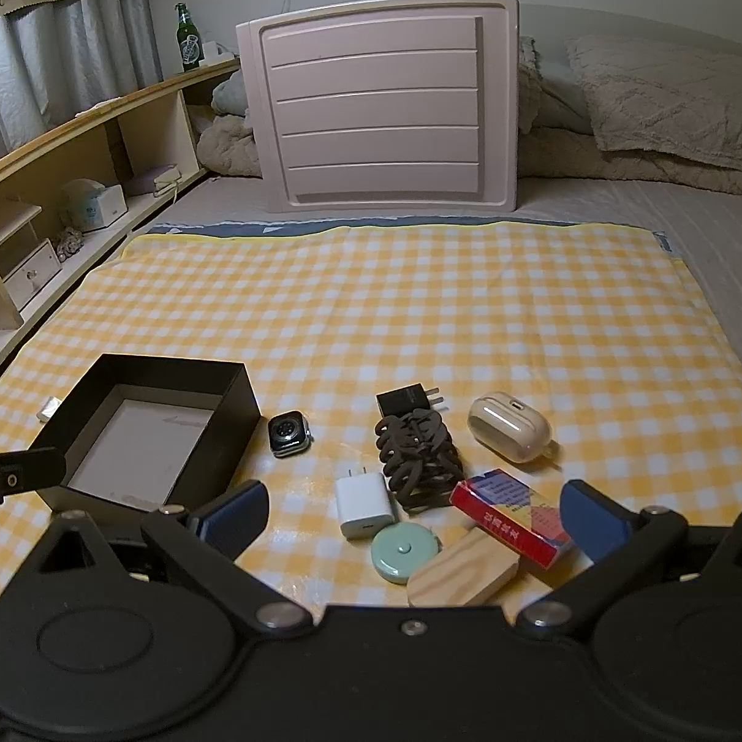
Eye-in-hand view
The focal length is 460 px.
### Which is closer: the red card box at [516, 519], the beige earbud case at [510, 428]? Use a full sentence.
Measured from the camera, the closer of the red card box at [516, 519] and the beige earbud case at [510, 428] is the red card box.

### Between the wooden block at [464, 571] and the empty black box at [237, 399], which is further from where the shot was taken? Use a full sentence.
Of the empty black box at [237, 399] and the wooden block at [464, 571], the one farther from the camera is the empty black box.

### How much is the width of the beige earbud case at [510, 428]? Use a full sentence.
A gripper closing on the beige earbud case at [510, 428] needs an opening of about 4.8 centimeters.

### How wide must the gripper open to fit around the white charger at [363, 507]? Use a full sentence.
The span of the white charger at [363, 507] from edge to edge is 4.4 centimeters.

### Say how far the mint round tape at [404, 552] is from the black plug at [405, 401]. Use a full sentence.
The distance separating the mint round tape at [404, 552] and the black plug at [405, 401] is roughly 14.8 centimeters.

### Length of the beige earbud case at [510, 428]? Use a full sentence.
The real-world length of the beige earbud case at [510, 428] comes to approximately 7.5 centimeters.

